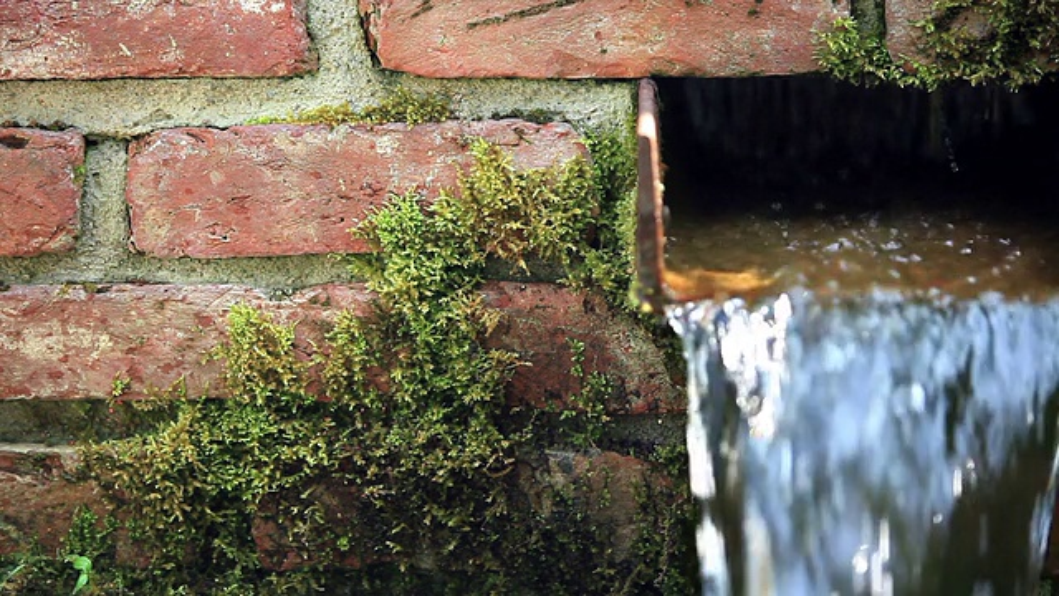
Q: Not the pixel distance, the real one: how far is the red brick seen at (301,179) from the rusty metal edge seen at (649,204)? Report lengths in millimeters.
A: They're about 235 mm apart.
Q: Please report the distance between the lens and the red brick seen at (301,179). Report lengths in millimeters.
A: 920 mm from the camera.
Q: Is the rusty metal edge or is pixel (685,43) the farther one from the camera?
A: Pixel (685,43) lies farther out.
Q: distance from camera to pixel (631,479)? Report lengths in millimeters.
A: Its depth is about 942 mm.
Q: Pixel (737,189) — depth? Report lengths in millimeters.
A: 963 mm or so.
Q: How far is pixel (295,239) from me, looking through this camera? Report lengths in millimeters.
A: It's roughly 927 mm from the lens.
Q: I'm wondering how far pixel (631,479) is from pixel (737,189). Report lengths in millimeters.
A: Roughly 155 mm.
